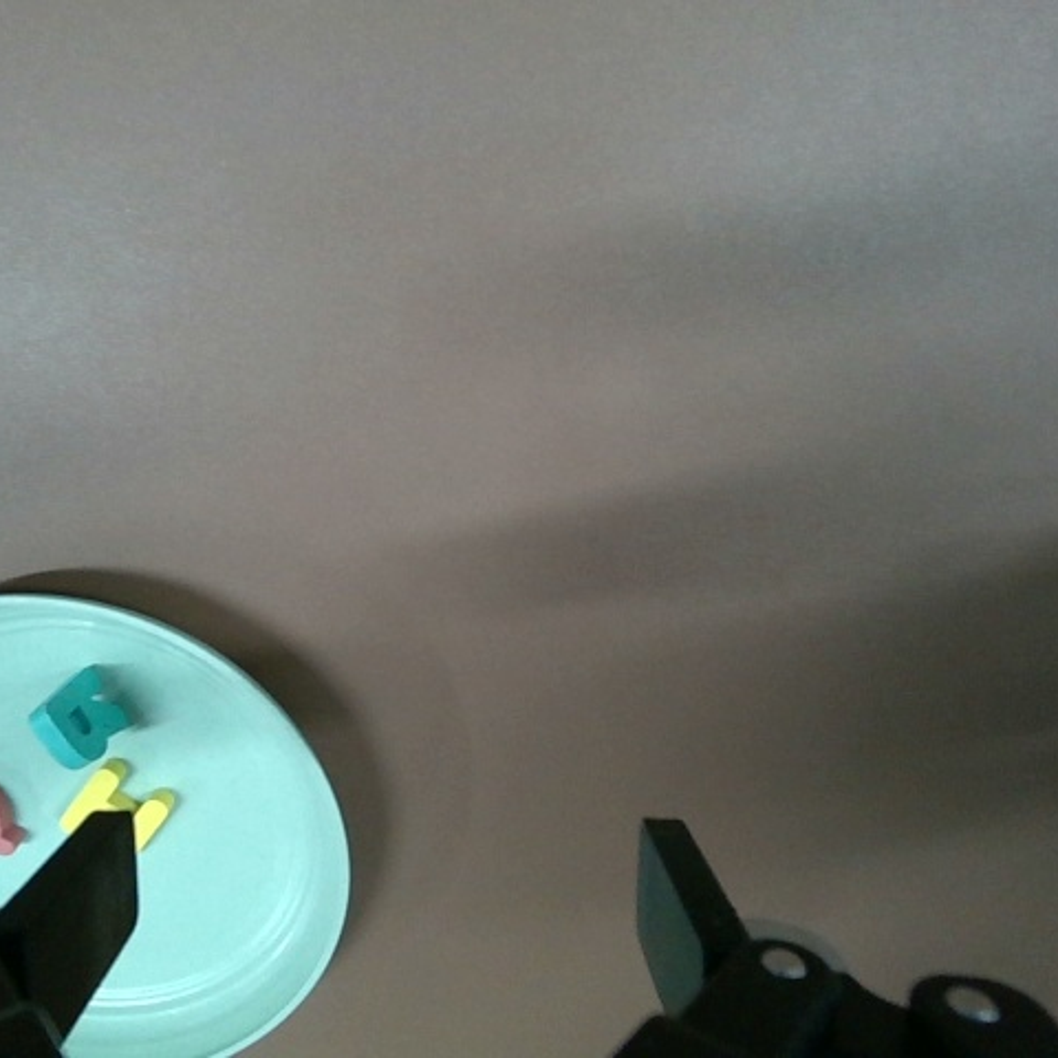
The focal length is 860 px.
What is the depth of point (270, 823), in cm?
31.2
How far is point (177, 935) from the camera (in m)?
0.328
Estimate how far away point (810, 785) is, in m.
0.314
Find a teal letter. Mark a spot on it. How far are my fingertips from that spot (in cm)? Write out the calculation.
Where the fingertips would meet: pixel (389, 861), depth ≈ 16.4 cm
Teal letter: pixel (80, 710), depth ≈ 28.0 cm
Forward = object depth − fingertip depth = 28.0 − 16.4 = 11.6 cm
Right of the fingertips ≈ -10.9 cm
Down from the fingertips ≈ -0.5 cm
Distance = √(forward² + right² + down²) = √(11.6² + (-10.9)² + (-0.5)²) = 15.9 cm
